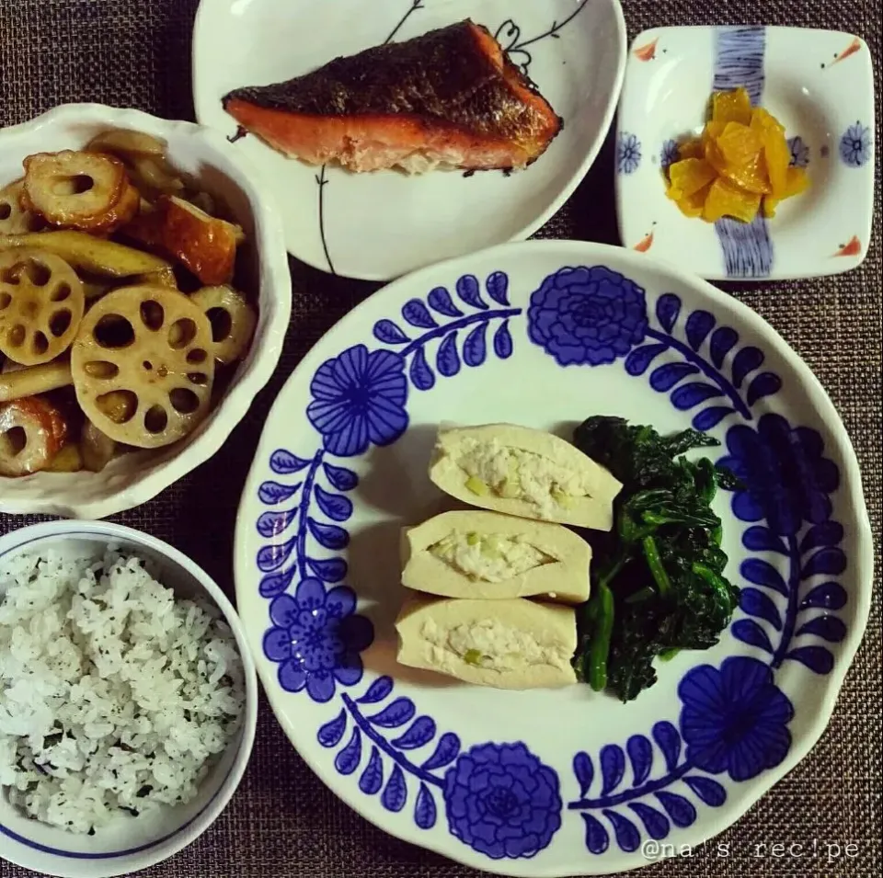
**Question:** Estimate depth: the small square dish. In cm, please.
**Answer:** 49 centimeters.

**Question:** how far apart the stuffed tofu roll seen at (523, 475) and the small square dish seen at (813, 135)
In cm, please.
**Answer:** 18 centimeters.

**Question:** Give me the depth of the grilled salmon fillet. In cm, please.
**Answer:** 47 centimeters.

